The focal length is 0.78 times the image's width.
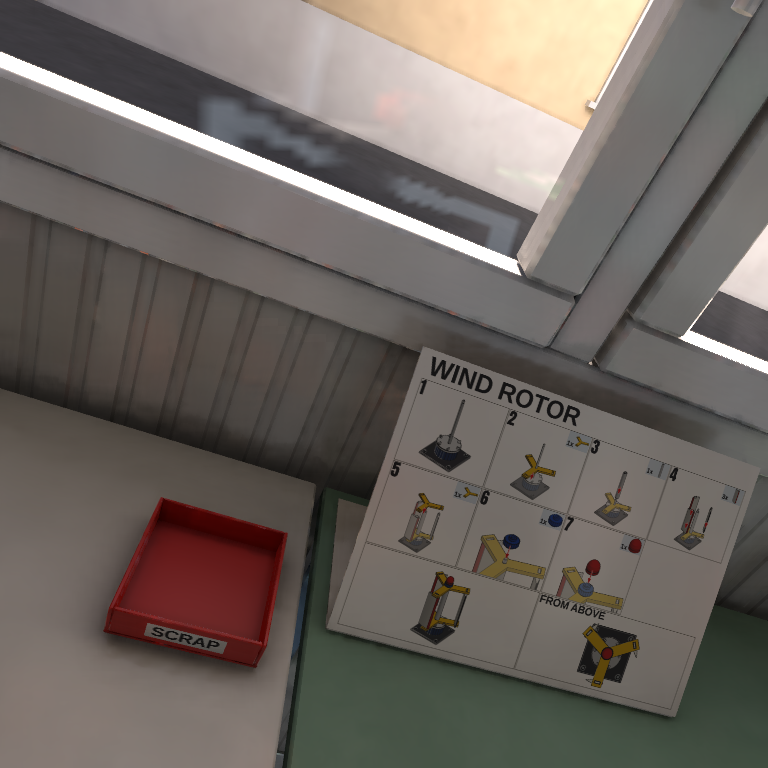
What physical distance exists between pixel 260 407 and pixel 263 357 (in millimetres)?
72

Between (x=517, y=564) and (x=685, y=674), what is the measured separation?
9.80 inches

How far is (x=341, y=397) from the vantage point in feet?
2.46

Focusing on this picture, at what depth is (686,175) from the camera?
59.3 centimetres

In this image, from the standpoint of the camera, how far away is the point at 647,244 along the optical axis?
2.065 ft

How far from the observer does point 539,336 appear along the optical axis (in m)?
0.67

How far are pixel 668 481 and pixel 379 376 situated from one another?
347 millimetres

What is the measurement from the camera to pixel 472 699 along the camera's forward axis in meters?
0.61

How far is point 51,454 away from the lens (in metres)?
0.66

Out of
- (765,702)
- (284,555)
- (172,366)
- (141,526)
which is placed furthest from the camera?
(765,702)

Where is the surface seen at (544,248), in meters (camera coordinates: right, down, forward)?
(0.163, -0.138, 0.618)

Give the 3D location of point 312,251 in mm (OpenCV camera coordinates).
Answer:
(-73, -135, 620)

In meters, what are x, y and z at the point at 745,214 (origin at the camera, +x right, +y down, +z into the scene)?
(0.356, -0.167, 0.598)

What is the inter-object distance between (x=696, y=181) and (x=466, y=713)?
571 mm

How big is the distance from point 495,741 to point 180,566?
35.2 cm

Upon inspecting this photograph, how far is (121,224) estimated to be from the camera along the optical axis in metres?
0.62

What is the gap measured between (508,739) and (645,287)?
48.4cm

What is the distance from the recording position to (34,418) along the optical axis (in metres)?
0.69

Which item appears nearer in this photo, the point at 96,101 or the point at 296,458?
the point at 96,101

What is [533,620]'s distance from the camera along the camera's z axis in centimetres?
65.2

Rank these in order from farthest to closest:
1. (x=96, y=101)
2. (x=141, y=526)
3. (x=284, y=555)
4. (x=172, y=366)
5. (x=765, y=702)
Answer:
(x=765, y=702) → (x=172, y=366) → (x=284, y=555) → (x=141, y=526) → (x=96, y=101)

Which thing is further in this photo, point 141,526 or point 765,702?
point 765,702

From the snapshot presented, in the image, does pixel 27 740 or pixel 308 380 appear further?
pixel 308 380
